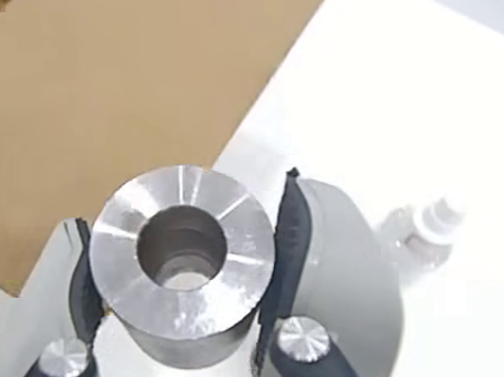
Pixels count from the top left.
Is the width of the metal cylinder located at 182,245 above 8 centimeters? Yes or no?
No.

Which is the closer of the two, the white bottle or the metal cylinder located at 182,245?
The metal cylinder.

